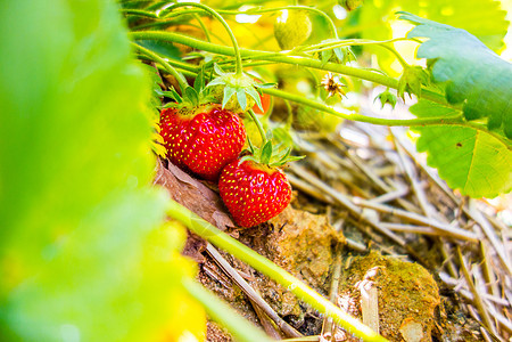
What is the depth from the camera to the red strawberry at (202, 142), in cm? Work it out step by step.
Opposite edges: (159, 134), (246, 134)
True size parallel to the image plane ≈ 3.2 cm
Size in pixels = 246 − 159 = 87 px
Focal length ≈ 570 px
Distance from the camera = focal length × true size ÷ size in pixels = 570 × 3.2 ÷ 87 = 21.0 cm
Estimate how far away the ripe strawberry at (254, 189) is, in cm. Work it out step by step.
Opposite edges: (219, 193), (292, 193)
True size parallel to the image plane ≈ 2.6 cm
Size in pixels = 292 − 219 = 73 px
Distance from the camera = focal length × true size ÷ size in pixels = 570 × 2.6 ÷ 73 = 20.3 cm
